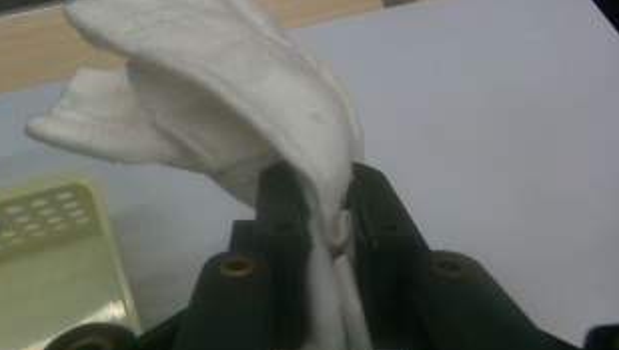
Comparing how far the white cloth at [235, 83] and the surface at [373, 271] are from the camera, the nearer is the surface at [373, 271].
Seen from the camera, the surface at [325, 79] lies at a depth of 5.0 inches.
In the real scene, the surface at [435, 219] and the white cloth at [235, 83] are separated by 13.5 inches, point to point.
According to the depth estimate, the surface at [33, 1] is 44.0 inches from the camera.
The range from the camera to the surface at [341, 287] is 3.3 inches.
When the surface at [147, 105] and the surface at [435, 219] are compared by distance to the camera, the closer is the surface at [147, 105].
